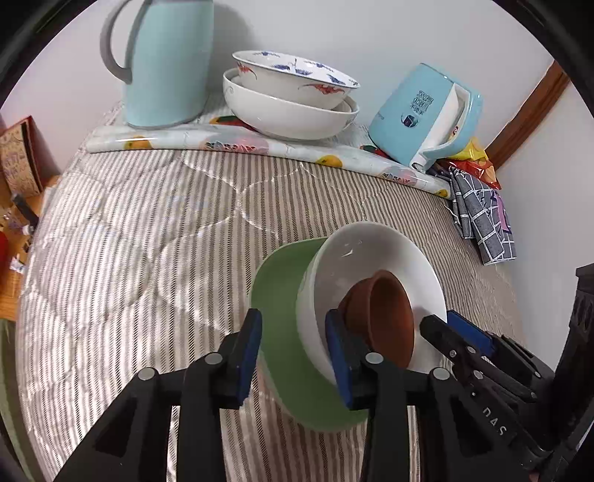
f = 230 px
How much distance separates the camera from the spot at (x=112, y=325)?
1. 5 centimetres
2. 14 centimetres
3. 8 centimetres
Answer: 2
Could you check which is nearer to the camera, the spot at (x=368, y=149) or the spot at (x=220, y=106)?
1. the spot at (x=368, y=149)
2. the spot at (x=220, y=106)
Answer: 2
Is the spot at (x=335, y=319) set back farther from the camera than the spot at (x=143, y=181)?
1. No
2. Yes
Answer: 1
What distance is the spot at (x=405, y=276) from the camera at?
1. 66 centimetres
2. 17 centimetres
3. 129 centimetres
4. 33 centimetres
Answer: 2
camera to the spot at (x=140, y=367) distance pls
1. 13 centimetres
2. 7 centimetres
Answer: 1
